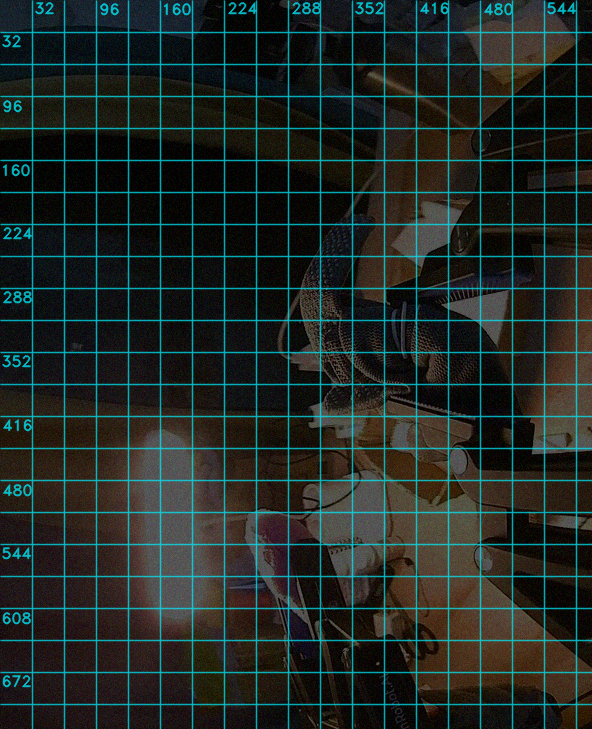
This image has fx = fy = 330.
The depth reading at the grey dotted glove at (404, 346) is 10.4 cm.
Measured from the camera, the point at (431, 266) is 9.1 cm away.
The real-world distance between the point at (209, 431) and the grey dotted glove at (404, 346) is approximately 47.8 cm.
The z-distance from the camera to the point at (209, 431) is 53.1 cm.
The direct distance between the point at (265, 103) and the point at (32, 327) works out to 84.2 cm.
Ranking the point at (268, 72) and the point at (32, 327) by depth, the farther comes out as the point at (268, 72).
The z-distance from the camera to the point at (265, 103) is 71.3 cm.
